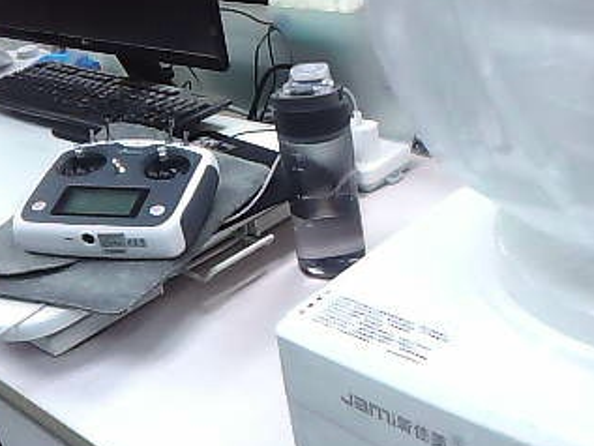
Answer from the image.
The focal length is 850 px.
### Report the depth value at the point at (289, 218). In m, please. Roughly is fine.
Approx. 0.95 m.

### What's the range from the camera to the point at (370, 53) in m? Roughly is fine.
Approx. 1.11 m.

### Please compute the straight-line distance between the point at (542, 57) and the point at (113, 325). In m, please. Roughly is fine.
Approx. 0.62 m.

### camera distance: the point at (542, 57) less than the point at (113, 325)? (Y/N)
Y.

